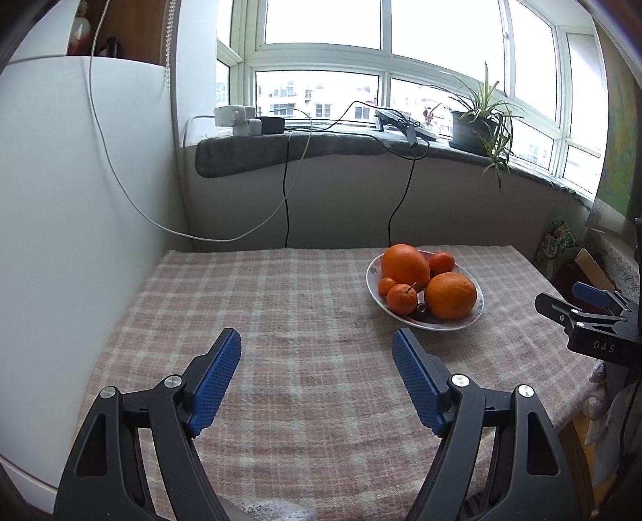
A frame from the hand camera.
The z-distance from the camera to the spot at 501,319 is 12 inches.
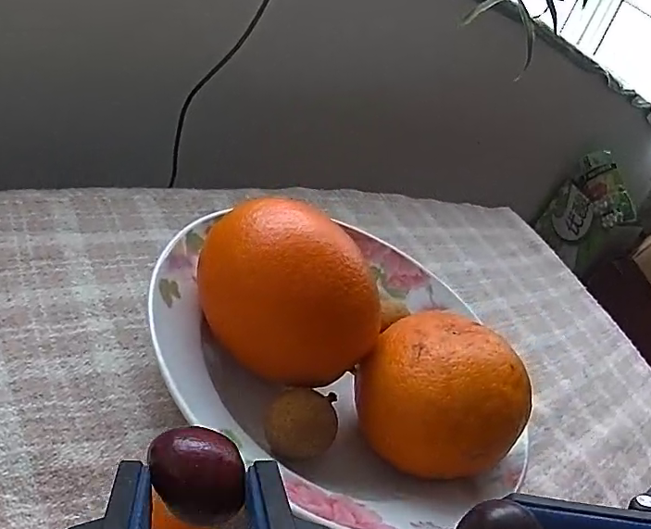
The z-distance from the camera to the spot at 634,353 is 18 inches.
